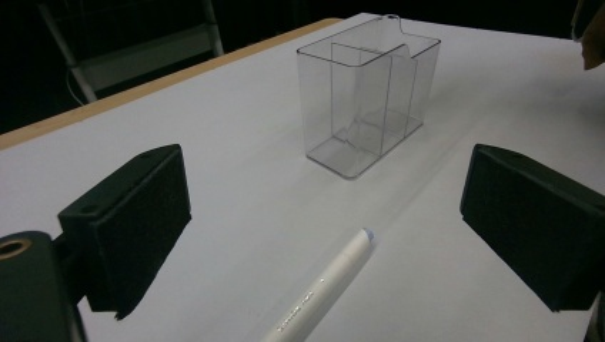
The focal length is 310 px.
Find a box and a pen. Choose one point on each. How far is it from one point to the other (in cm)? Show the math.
Box: pixel (367, 107), depth ≈ 23.5 cm
Pen: pixel (324, 285), depth ≈ 18.7 cm
Difference across the image ≈ 12.3 cm
Depth difference = 23.5 - 18.7 = 4.8 cm
Total distance = sqrt(difference across the image^2 + depth difference^2) = sqrt(12.3^2 + 4.8^2) = 13.2 cm
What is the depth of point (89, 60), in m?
1.521
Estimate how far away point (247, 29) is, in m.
2.567
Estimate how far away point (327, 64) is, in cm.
22.4
